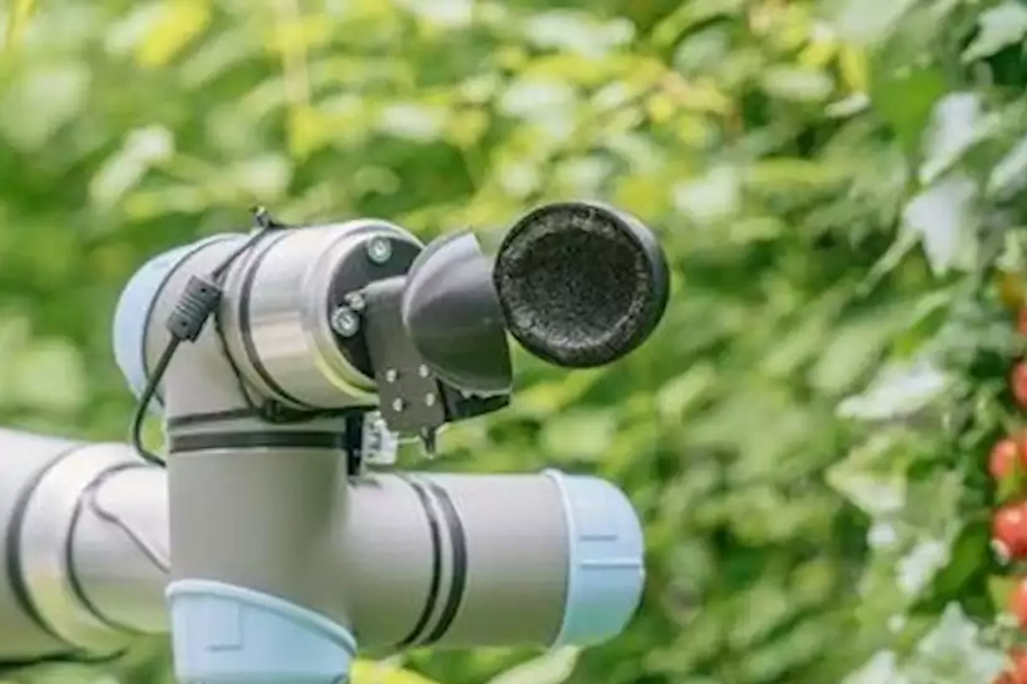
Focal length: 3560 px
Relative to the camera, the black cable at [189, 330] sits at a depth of 54.1 inches.
